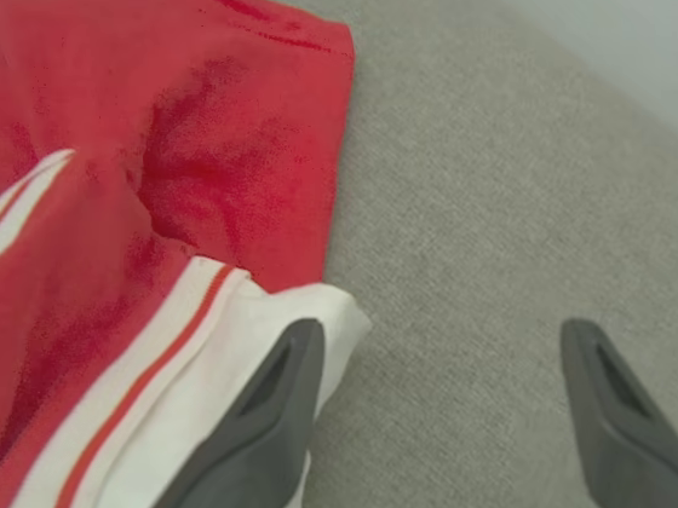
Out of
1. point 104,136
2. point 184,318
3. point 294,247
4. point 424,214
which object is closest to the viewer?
point 184,318

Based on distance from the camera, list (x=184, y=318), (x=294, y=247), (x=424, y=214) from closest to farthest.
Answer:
(x=184, y=318) → (x=294, y=247) → (x=424, y=214)

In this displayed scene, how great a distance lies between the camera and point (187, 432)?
150 mm

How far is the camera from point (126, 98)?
0.209m

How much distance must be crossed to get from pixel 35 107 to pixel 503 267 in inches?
6.96

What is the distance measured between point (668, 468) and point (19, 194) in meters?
0.173

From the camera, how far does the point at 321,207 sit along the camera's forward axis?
0.768 feet

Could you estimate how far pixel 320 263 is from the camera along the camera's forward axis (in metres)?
0.225

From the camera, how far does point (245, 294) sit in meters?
0.180

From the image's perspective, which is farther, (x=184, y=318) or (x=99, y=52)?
(x=99, y=52)

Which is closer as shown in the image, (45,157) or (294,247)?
(45,157)

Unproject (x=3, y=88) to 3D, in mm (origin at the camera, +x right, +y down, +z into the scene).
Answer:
(-111, -55, 219)

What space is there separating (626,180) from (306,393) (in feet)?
0.844

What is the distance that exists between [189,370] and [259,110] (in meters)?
0.118

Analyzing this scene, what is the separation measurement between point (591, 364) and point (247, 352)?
0.099 m

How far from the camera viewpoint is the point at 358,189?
0.833 ft

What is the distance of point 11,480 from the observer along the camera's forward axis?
143 millimetres

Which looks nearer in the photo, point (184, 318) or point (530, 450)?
point (184, 318)

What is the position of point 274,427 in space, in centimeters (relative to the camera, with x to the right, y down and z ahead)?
(-0.9, 2.4, 8.3)

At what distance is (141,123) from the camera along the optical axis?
204mm

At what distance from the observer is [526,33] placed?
35.5 centimetres

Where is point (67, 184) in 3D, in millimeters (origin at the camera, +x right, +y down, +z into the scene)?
(-74, -19, 177)

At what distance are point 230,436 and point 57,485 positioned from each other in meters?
0.082
